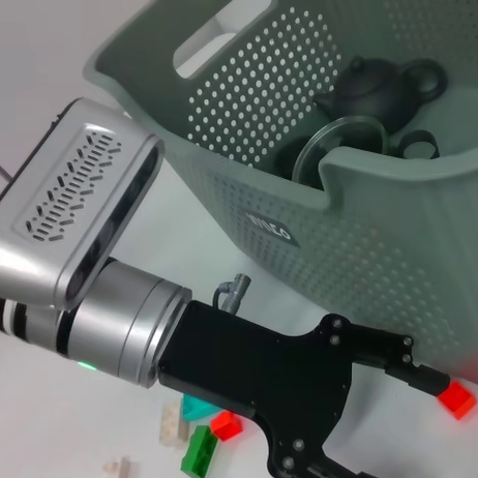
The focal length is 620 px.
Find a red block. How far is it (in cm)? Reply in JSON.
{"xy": [227, 424], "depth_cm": 41.3}
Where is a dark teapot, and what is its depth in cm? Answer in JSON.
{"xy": [379, 88], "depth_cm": 54.7}
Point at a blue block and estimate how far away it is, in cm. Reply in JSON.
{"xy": [197, 409], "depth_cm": 43.8}
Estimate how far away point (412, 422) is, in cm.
37.4
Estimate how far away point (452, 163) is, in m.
0.218
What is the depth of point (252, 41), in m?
0.538
